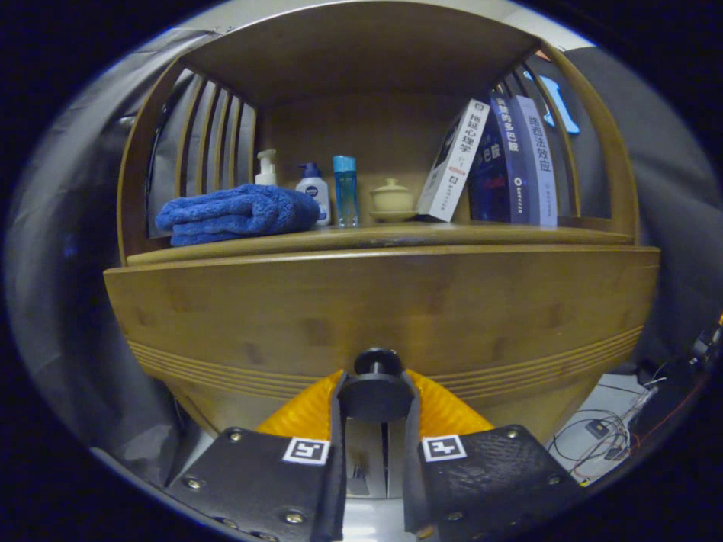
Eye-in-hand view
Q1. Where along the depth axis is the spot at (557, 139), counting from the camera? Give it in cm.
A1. 21.7cm.

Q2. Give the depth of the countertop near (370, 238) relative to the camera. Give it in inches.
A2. 5.9in.

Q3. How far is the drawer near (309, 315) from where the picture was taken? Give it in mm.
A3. 150mm.

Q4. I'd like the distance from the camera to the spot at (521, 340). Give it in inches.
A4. 5.8in.

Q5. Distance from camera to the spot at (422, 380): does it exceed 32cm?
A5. No.

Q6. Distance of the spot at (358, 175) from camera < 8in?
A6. No.

